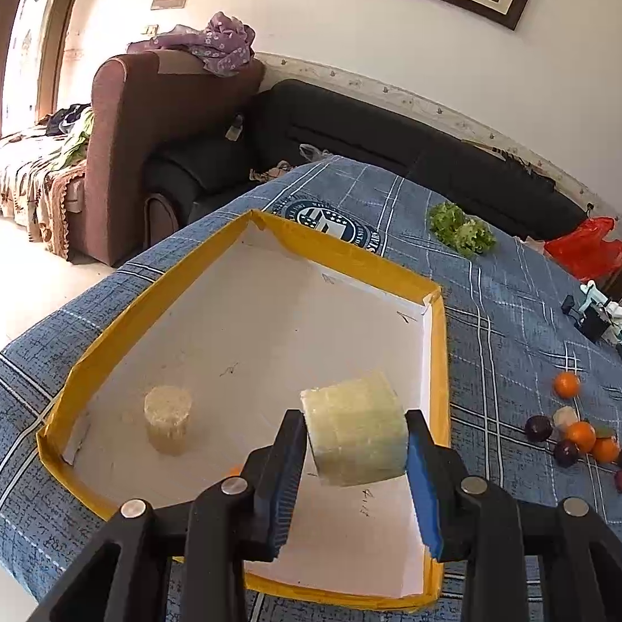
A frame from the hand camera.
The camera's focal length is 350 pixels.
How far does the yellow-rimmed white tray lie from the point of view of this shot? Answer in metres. 0.296m
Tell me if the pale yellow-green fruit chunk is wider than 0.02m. Yes
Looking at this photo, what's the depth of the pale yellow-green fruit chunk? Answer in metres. 0.105m
